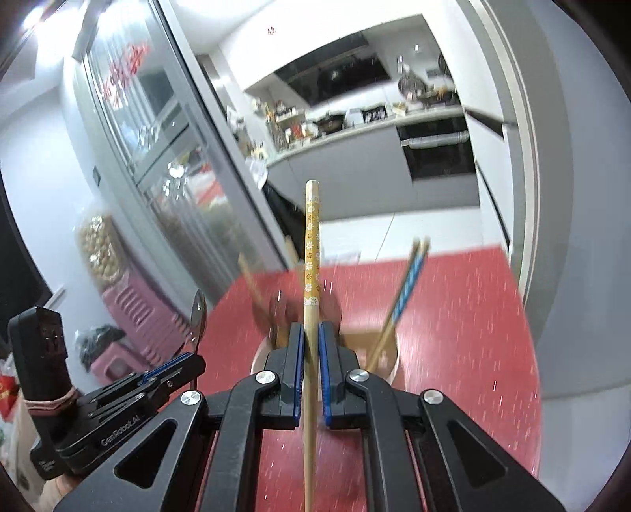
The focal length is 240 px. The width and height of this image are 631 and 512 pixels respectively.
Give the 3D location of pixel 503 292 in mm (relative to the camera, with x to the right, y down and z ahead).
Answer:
(341, 40, 324)

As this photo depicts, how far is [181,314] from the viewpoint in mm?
1489

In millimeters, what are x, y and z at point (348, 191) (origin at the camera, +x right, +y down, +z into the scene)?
(340, -677, 2026)

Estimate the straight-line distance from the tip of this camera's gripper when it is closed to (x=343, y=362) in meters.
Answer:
0.039

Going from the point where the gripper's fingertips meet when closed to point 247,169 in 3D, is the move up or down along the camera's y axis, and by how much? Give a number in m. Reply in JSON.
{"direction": "up", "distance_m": 0.308}

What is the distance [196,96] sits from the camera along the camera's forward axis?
453mm

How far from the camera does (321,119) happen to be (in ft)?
6.111

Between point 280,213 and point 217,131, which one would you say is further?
point 280,213

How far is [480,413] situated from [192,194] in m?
0.957

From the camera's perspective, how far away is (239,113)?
6.818 feet

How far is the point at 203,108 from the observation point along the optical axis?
476mm

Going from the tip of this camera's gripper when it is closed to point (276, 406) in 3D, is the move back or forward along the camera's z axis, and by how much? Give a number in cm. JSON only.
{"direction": "back", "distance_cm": 5.9}

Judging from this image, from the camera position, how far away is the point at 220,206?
2.731 feet

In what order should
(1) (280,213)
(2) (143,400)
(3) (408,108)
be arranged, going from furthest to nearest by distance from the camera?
1. (3) (408,108)
2. (1) (280,213)
3. (2) (143,400)

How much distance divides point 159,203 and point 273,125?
1.751m

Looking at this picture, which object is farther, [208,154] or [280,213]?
[280,213]

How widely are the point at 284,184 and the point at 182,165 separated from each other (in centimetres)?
165.1

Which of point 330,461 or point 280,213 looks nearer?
point 330,461

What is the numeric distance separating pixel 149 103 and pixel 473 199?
2.052 m

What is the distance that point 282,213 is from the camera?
999 mm

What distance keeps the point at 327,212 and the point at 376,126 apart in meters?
0.964

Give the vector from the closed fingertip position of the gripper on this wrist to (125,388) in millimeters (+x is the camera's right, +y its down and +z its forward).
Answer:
(-162, 68, 18)

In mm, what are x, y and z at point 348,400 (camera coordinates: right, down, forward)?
(13, 44, 73)

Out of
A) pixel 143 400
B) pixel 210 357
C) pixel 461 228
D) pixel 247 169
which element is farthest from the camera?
pixel 461 228

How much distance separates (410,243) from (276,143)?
65.85 inches

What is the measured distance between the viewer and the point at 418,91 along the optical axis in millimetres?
1504

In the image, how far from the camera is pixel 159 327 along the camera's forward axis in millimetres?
1357
